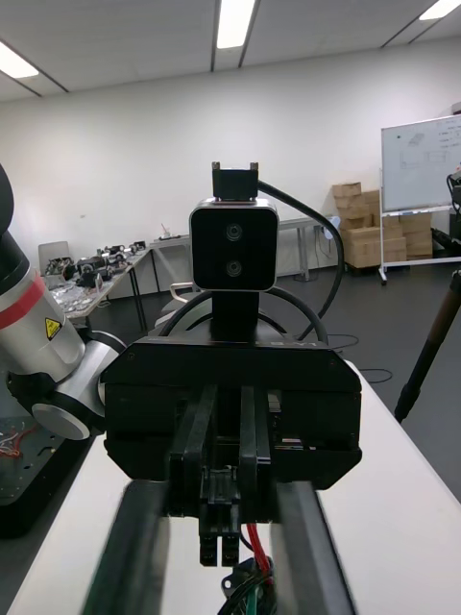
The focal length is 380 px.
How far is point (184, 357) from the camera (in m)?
0.169
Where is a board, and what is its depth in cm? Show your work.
Location: (413, 165)
Edge pixels: (421, 122), (421, 207)
Size in pixels = 207 - 122 = 85 px
Real size ~ 85.1 cm
Depth = focal length * real size / size in pixels = 380 * 85.1 / 85 = 380.4 cm
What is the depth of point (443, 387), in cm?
222.7
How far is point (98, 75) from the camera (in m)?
4.107
